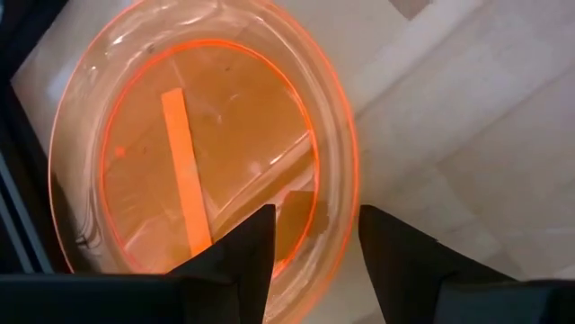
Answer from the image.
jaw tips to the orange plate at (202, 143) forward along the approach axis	42 millimetres.
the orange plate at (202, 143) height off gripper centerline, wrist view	Up: 16 millimetres.
